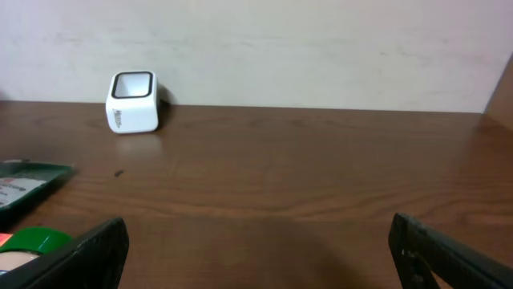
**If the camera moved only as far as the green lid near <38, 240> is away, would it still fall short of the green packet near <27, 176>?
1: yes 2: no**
1

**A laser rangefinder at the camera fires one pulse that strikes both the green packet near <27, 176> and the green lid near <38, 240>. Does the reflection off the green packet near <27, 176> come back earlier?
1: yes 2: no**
2

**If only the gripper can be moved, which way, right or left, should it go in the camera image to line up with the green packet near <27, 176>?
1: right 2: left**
2

